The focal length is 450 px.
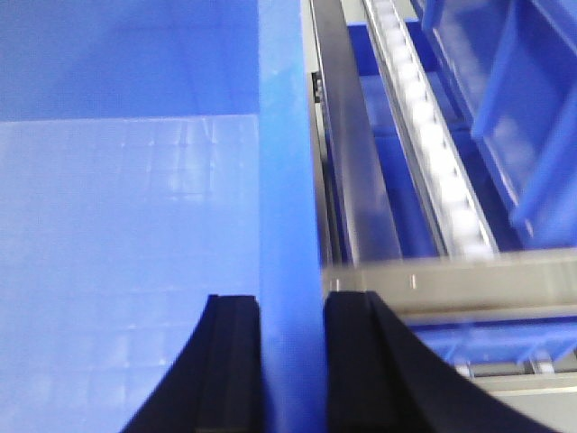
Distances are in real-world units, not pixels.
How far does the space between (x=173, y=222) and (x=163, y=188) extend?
0.03 m

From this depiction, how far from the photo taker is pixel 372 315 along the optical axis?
9.8 cm

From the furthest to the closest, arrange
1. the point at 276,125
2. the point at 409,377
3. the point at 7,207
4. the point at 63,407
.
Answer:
1. the point at 7,207
2. the point at 63,407
3. the point at 276,125
4. the point at 409,377

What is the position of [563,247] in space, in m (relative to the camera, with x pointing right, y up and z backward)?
(0.206, -0.035, -0.339)

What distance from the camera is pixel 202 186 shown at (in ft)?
0.98

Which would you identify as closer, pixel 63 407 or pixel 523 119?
pixel 63 407

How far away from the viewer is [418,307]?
33.0 centimetres

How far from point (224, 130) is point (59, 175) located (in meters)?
0.12

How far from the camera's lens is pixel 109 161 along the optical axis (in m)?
0.30

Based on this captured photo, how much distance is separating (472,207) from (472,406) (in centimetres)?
34.7

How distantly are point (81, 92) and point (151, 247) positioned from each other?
113mm

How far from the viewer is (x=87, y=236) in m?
0.28

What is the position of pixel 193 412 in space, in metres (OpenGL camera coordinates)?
(-0.015, -0.034, -0.072)

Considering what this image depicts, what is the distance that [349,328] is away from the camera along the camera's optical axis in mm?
95

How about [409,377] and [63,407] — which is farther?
[63,407]

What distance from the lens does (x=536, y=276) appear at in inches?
13.11

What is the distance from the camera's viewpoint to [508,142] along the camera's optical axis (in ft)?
1.30

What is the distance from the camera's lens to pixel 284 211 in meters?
0.12

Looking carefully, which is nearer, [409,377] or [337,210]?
[409,377]

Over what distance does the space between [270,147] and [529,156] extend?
11.63 inches

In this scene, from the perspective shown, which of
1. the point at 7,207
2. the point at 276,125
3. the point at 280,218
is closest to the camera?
the point at 280,218

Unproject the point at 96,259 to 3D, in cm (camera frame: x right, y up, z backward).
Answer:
(-11.8, -3.5, -27.4)

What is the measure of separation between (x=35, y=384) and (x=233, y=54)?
22.4 cm
